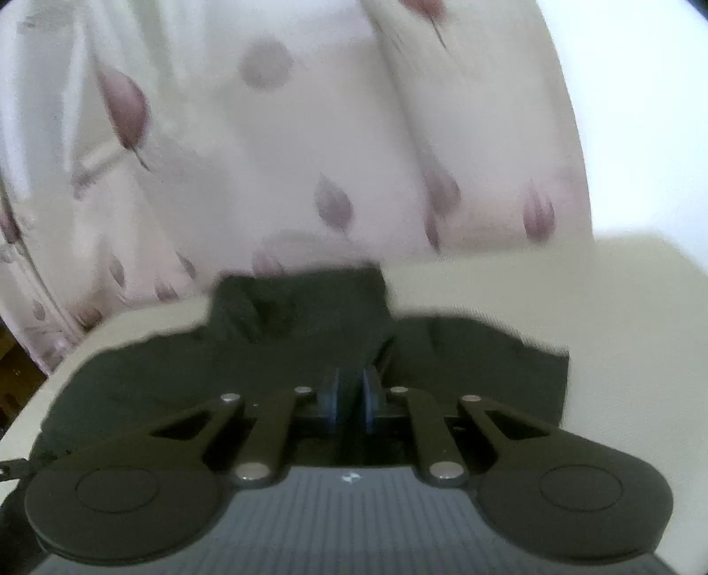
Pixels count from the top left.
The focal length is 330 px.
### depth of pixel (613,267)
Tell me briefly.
31.3 centimeters from the camera.

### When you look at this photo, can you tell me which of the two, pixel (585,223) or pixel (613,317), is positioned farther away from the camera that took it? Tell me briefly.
I'd go with pixel (585,223).

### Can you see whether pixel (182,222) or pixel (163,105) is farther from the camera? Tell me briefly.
The more distant is pixel (182,222).

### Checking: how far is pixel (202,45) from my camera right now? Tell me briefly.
It's about 32.7 centimeters away.

